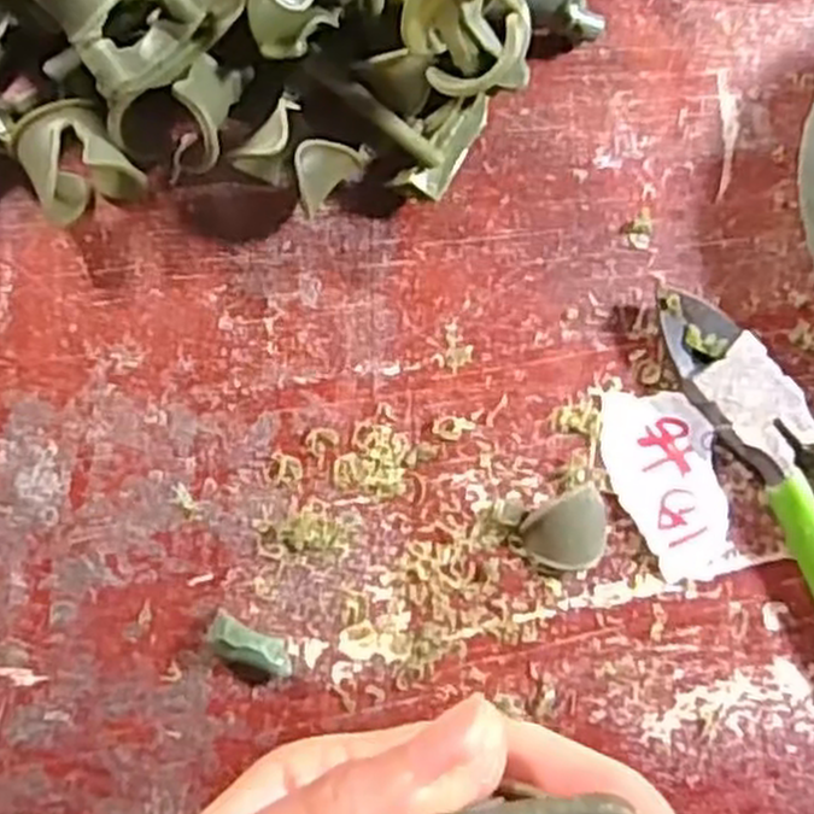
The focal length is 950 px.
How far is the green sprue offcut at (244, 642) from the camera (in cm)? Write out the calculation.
Edges: (206, 631), (293, 671)
True size ≈ 2.1 cm
Size in the image = √((293 - 206)² + (671 - 631)²) = 96 px
Depth = focal length · true size / size in the image = 950 · 2.1 / 96 = 20.8 cm
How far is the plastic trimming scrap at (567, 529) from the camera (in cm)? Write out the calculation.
Edges: (516, 530), (608, 530)
True size ≈ 2.1 cm
Size in the image = 608 - 516 = 92 px
Depth = focal length · true size / size in the image = 950 · 2.1 / 92 = 21.7 cm
